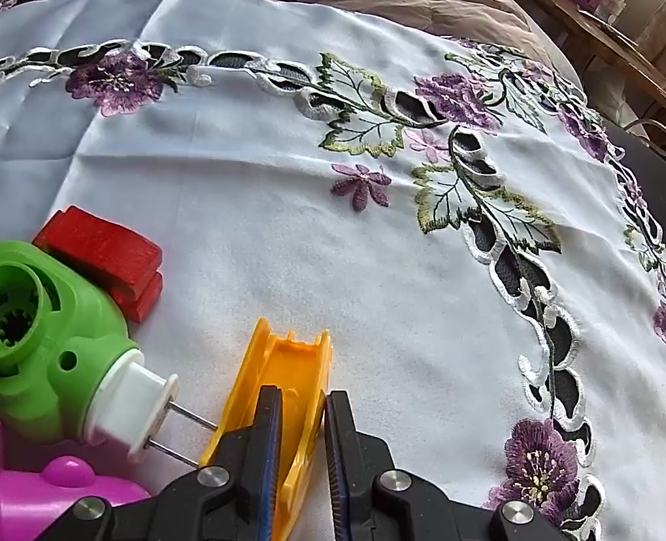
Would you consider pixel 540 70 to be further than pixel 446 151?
Yes

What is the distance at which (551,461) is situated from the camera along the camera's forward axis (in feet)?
0.444

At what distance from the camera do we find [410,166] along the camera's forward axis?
0.642ft

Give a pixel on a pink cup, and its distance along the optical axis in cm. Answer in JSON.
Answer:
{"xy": [42, 499], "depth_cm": 6.4}

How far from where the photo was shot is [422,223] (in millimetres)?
179

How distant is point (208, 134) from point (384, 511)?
0.545 ft

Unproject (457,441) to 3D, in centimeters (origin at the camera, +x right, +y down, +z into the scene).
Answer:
(4.6, 6.1, 13.1)

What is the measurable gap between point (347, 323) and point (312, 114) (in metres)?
0.114

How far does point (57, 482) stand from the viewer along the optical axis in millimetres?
71

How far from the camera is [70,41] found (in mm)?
188

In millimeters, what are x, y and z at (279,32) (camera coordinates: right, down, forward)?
(-33, -163, 237)

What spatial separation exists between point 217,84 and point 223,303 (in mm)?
127

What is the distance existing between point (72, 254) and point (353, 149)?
137mm

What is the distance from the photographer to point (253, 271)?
145mm

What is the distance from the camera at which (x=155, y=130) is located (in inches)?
6.53

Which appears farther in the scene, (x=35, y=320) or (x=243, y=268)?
(x=243, y=268)

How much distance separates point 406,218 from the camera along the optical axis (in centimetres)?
17.8

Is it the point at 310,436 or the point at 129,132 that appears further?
the point at 129,132
